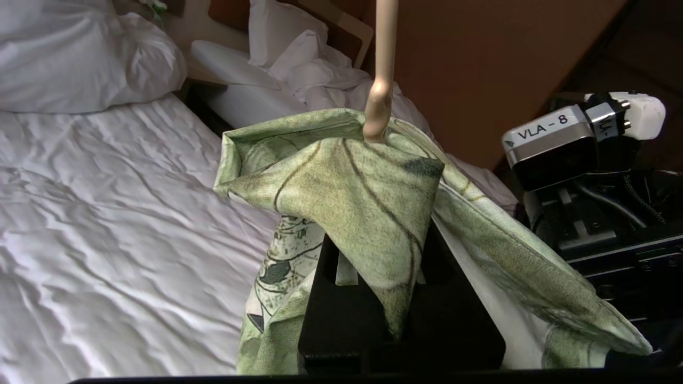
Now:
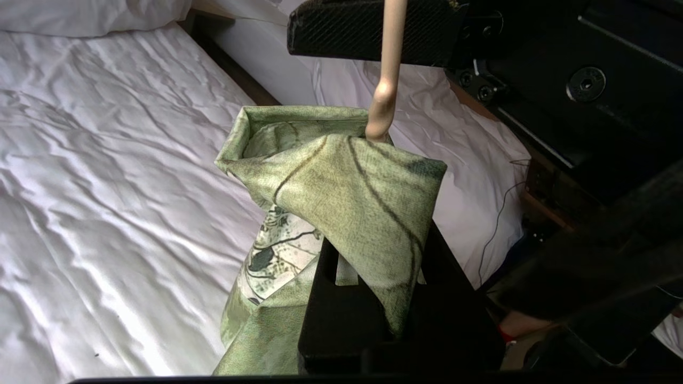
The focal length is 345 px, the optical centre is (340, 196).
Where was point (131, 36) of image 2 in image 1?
[129, 109]
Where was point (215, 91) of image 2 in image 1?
[208, 156]
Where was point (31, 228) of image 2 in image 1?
[23, 305]
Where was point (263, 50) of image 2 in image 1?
[254, 112]
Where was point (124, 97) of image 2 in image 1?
[120, 167]
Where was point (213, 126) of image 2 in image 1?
[206, 190]
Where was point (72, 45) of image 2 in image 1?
[74, 121]
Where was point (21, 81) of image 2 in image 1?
[23, 158]
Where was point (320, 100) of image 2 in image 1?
hidden
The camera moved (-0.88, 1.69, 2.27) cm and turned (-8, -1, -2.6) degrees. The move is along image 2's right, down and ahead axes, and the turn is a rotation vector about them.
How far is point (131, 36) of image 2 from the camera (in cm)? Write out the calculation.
Match in image 1: (129, 109)
Lens distortion: small
Without the rotation = (129, 109) rotated by (8, 1, 2.6) degrees = (133, 47)
Shift in y = 47 − 36 = 11 px
Pixels from centre = 47 − 196 = -149 px
Depth = (focal length × move down − pixels from centre × move ahead) ÷ shift = (345 × 1.69 − (-149) × 2.27) ÷ 11 = (583.05 − (-338.23)) ÷ 11 = 921.28 ÷ 11 = 83.8 cm
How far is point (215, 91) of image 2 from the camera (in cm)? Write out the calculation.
Match in image 1: (208, 156)
Lens distortion: small
Without the rotation = (208, 156) rotated by (8, 1, 2.6) degrees = (214, 100)
Shift in y = 100 − 91 = 9 px, too small to triangulate
Estimated depth ≈ 85.5 cm
